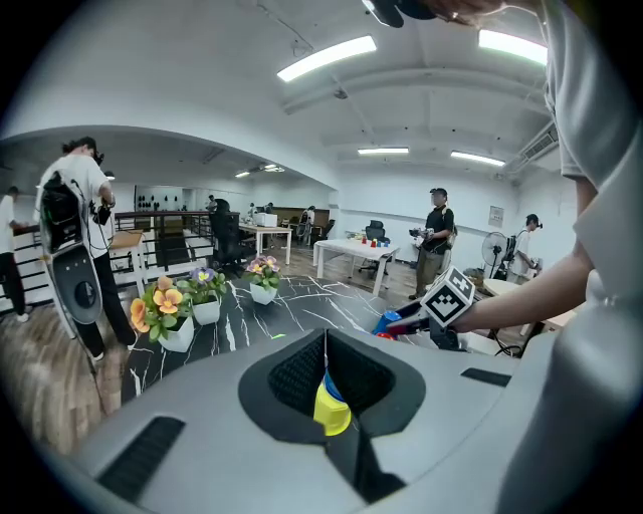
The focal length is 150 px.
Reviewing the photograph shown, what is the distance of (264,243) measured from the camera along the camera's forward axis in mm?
3966

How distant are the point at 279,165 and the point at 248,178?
2980 millimetres

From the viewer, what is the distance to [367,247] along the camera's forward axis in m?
1.768

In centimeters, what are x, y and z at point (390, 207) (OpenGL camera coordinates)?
(196.2, 141.1, -409.1)

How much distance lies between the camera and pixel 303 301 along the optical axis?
52.2cm

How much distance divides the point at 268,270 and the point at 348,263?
3.300 metres

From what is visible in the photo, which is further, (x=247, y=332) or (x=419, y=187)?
(x=419, y=187)

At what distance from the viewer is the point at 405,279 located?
3.031 m

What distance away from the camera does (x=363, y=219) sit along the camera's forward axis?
455.4 centimetres

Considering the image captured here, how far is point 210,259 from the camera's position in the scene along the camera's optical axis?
77.73 inches

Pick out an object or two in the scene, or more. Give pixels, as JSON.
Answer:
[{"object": "yellow cup", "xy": [333, 409]}]

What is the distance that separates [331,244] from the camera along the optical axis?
5.591 feet

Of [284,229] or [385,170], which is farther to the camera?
[385,170]

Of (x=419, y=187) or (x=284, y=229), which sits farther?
(x=419, y=187)

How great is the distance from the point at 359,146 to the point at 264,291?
458.4 centimetres

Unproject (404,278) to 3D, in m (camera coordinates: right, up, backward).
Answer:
(1.776, -0.497, -3.058)

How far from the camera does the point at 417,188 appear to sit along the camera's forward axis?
3.642 metres

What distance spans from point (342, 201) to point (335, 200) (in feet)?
0.764
